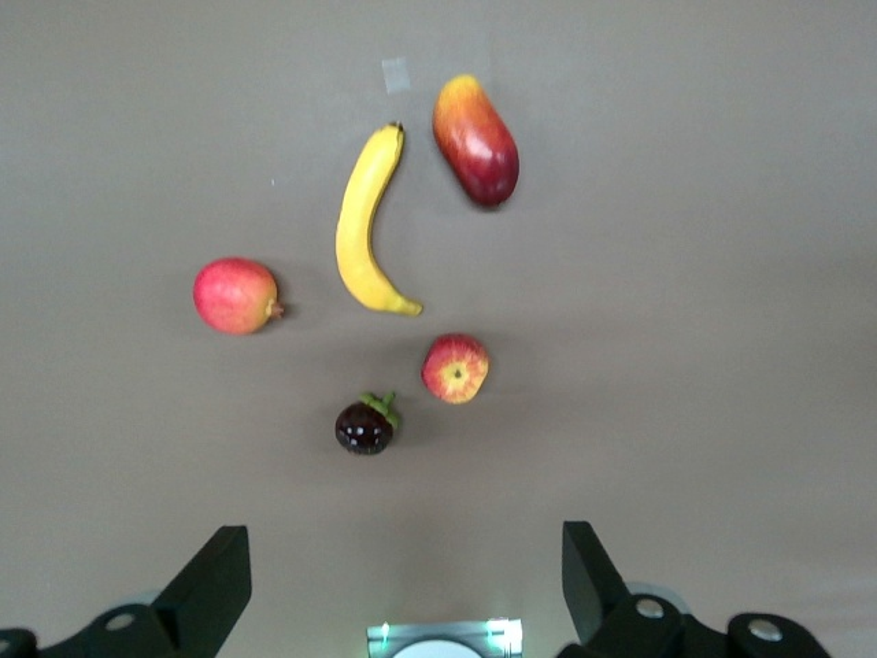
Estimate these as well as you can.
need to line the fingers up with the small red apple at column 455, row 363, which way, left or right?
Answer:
Right
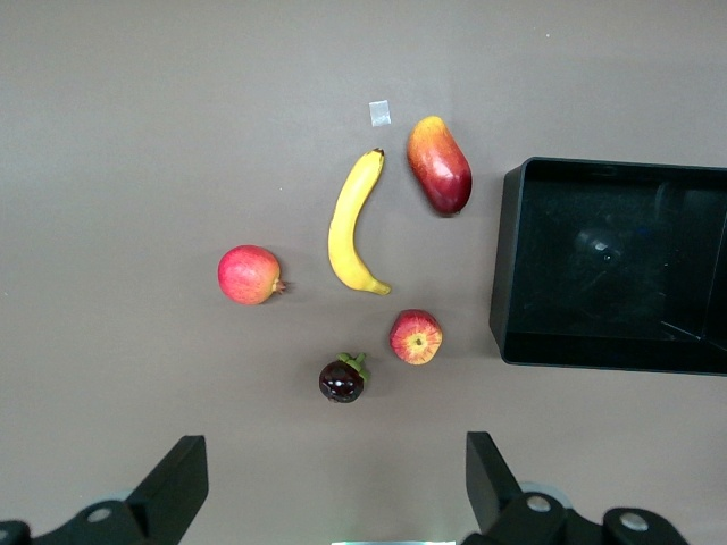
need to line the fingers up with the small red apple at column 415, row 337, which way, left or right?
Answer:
Right
